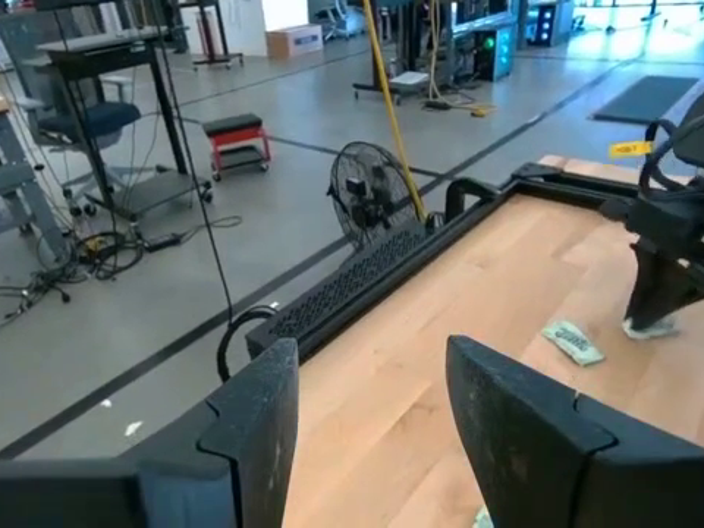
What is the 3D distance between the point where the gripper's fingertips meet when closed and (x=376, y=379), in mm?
353

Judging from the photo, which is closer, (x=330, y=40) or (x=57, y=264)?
(x=57, y=264)

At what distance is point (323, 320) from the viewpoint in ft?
1.665

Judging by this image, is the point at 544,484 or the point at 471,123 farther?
the point at 471,123

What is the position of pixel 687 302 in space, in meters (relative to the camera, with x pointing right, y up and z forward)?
(0.308, -0.036, 0.451)

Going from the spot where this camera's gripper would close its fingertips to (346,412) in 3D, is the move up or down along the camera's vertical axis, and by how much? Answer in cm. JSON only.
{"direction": "down", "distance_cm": 11.1}

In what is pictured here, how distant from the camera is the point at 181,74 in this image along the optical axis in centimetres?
553.3

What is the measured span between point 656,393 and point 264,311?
1.246 meters

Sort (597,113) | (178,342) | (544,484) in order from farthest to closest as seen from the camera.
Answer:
(597,113)
(178,342)
(544,484)

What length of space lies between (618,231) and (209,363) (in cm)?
148.6

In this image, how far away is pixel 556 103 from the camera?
4078 millimetres

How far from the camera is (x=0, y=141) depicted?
2219 millimetres

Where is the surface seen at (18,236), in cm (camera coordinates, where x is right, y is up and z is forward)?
(-208.1, 16.9, 282.6)

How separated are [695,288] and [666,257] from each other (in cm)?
3.9

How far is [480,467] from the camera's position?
0.089m

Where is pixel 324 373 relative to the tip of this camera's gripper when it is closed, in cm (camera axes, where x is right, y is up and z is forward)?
(-3.1, -8.6, 35.2)

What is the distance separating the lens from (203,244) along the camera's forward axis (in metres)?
2.571

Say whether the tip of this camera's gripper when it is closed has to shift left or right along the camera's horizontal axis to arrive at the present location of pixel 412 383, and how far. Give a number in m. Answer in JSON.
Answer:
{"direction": "right", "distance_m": 0.052}

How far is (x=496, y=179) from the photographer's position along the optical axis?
9.615 feet

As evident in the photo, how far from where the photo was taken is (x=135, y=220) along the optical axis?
274.2 cm

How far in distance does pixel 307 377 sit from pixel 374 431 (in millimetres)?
91

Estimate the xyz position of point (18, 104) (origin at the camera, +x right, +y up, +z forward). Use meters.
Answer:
(-1.948, 0.930, 2.649)

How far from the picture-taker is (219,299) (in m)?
2.115

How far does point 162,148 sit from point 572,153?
9.355ft

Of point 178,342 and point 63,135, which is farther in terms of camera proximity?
point 63,135

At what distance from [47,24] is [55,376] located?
2056 mm

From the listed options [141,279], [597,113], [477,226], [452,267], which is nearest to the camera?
[452,267]
